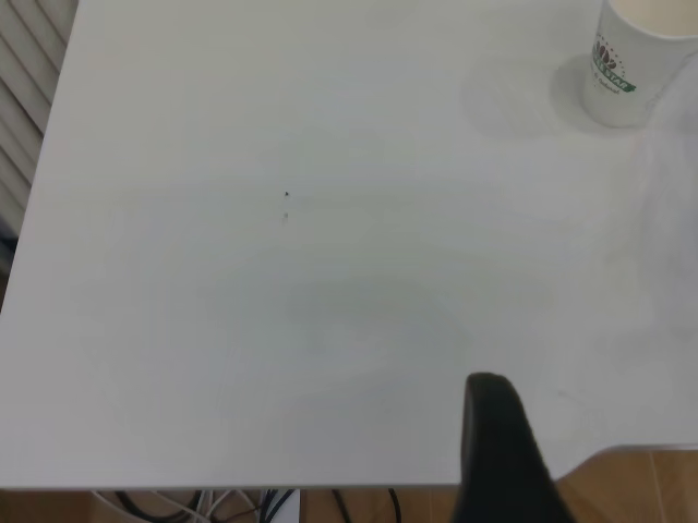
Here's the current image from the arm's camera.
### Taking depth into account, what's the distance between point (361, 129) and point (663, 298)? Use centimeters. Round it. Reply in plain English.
approx 28 cm

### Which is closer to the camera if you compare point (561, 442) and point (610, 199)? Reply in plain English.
That would be point (561, 442).

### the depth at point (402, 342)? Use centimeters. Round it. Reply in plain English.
Estimated at 49 cm.

